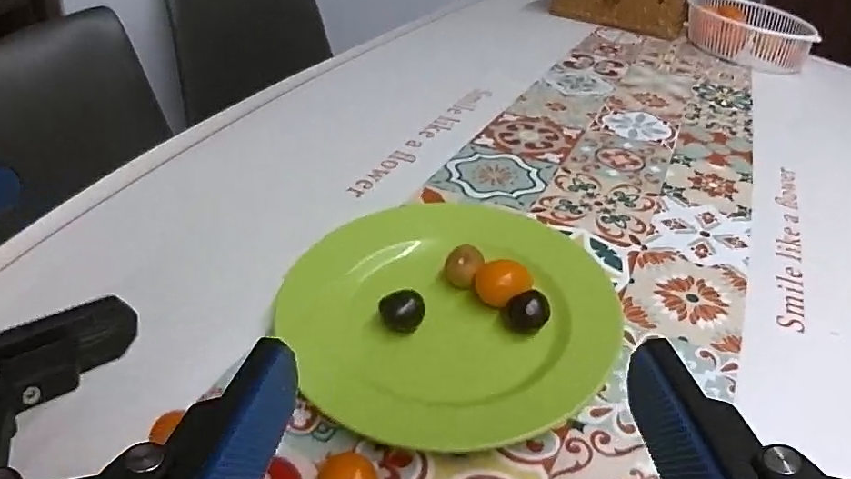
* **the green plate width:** 21.0 cm
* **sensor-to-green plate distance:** 30.7 cm
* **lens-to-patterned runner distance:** 57.3 cm
